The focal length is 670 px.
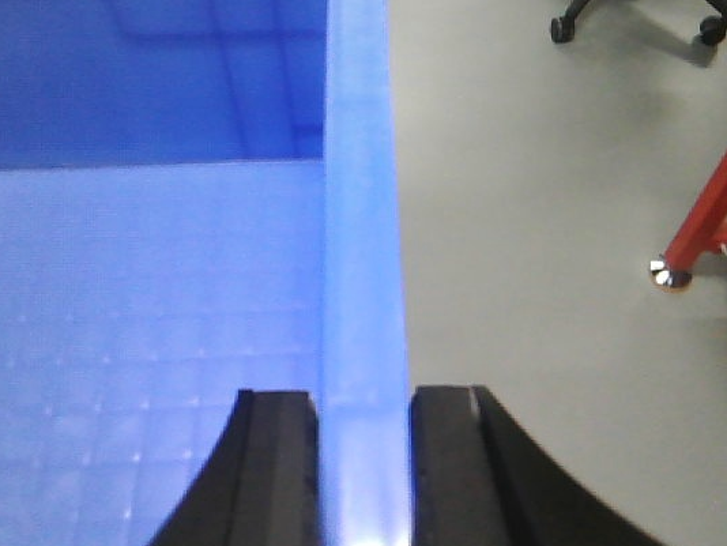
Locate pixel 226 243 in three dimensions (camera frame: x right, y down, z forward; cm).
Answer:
(-6.6, -1.4, 32.5)

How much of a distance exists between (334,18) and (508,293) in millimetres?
1264

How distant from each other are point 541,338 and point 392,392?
128.7 cm

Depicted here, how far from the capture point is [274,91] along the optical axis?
31.1cm

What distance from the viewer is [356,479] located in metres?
0.112

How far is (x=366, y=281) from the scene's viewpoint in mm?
119

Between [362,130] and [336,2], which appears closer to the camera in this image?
[362,130]

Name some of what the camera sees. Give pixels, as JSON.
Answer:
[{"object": "red frame leg", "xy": [724, 206]}]

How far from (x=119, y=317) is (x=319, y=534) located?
0.697 feet

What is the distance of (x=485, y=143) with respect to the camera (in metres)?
1.658

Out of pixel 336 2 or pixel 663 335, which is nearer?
pixel 336 2

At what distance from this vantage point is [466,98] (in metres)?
1.763

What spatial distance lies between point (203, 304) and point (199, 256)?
0.022m

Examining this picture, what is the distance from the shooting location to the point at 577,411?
1.267 metres

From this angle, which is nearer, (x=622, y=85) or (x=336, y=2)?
(x=336, y=2)

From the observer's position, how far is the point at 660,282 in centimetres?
138.9

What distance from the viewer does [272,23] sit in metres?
0.273

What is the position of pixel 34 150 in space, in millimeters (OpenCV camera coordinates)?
(-156, -58, 320)
